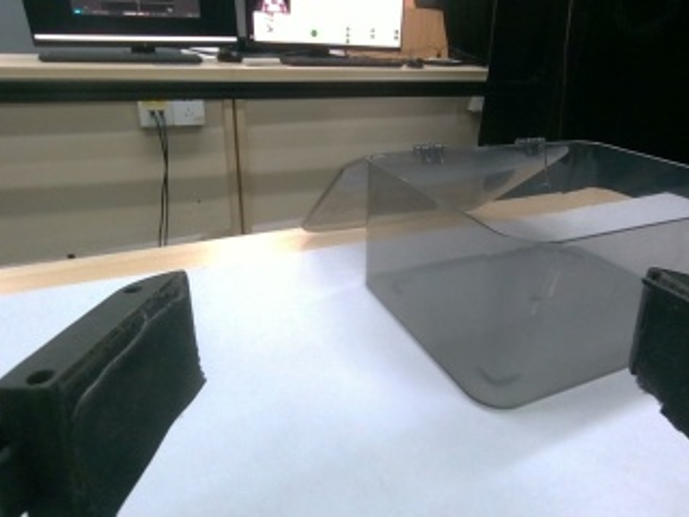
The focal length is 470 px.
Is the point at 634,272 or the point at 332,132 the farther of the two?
the point at 332,132

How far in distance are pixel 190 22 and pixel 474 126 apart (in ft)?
3.554

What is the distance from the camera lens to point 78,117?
1220 mm

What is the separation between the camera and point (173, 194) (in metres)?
1.414

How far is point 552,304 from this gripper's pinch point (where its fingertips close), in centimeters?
14.0

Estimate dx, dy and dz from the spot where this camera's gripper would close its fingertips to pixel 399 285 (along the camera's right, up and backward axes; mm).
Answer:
(21, -10, -194)

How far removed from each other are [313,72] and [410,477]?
4.603ft

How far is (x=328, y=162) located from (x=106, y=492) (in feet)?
5.241

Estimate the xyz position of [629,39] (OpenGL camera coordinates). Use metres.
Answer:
(0.829, 0.635, -1.309)

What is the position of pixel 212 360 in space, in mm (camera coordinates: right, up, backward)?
(-77, -60, -278)

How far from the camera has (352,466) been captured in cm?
21.3

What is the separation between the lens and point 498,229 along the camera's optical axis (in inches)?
16.29

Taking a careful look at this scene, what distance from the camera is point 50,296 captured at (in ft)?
1.106

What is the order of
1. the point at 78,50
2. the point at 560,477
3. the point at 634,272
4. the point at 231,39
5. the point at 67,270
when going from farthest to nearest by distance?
1. the point at 231,39
2. the point at 78,50
3. the point at 67,270
4. the point at 634,272
5. the point at 560,477

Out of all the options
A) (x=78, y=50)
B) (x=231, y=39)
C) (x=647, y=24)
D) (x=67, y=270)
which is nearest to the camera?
(x=67, y=270)

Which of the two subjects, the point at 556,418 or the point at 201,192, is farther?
the point at 201,192

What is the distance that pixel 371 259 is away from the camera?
1.122ft

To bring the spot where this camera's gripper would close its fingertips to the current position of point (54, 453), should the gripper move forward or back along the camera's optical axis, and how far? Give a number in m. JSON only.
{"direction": "back", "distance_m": 0.053}

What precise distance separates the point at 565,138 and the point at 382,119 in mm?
606

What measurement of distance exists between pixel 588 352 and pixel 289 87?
3.213 ft

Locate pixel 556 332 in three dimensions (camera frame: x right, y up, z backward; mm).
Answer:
(108, -38, -233)

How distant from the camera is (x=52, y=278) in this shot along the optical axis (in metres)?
0.405

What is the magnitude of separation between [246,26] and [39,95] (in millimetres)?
888

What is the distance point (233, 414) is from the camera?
0.240 m

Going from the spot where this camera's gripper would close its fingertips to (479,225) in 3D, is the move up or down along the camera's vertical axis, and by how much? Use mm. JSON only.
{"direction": "up", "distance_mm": 23}

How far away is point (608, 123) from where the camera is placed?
1431 mm

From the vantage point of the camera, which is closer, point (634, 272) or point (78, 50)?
point (634, 272)
